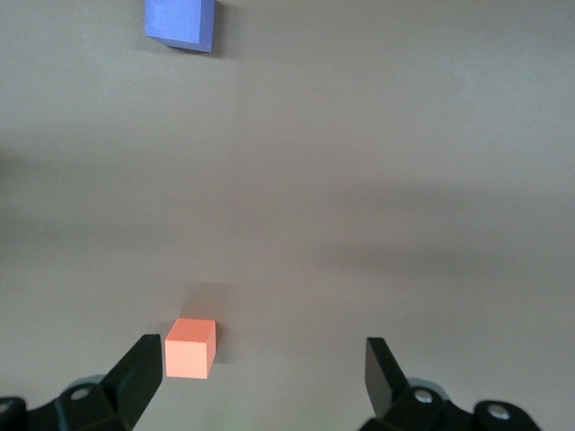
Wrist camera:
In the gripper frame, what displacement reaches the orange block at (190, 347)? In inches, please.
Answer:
Left by 5.1 in, down by 6.5 in, forward by 12.5 in
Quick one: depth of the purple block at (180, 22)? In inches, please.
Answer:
About 14.8 in
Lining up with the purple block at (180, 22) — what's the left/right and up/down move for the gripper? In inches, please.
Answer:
Left by 4.2 in, up by 9.6 in
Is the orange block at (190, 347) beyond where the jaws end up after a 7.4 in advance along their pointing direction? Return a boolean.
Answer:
True
